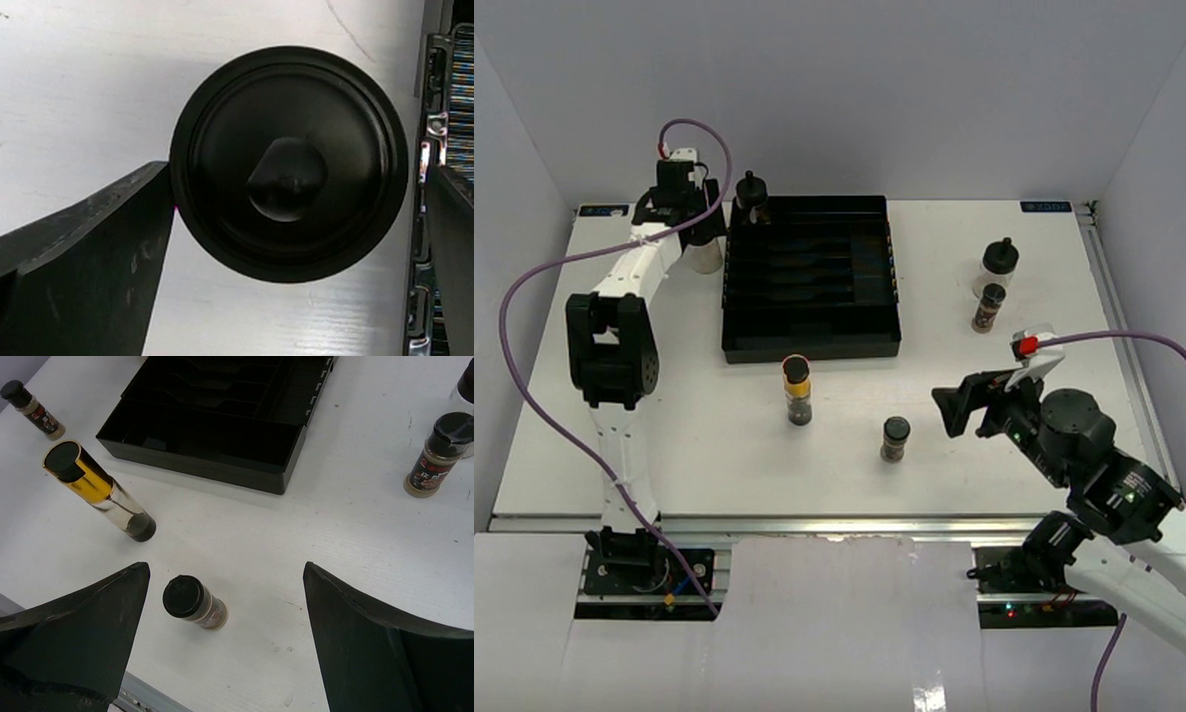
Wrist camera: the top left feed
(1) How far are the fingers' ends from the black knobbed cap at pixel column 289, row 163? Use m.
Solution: 0.021 m in a straight line.
